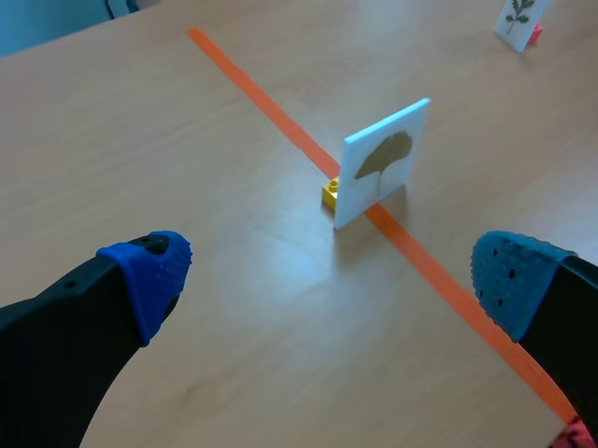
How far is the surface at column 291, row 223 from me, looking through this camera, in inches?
13.0 in from the camera.
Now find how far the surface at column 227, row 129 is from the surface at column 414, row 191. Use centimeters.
About 20.2 cm.
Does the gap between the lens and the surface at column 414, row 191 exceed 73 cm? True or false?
False
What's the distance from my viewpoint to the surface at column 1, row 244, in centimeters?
I'd say 32.5 cm.
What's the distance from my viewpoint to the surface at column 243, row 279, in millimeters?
Estimated at 306 mm.
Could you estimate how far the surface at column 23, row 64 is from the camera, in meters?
Roughly 0.445 m from the viewpoint.
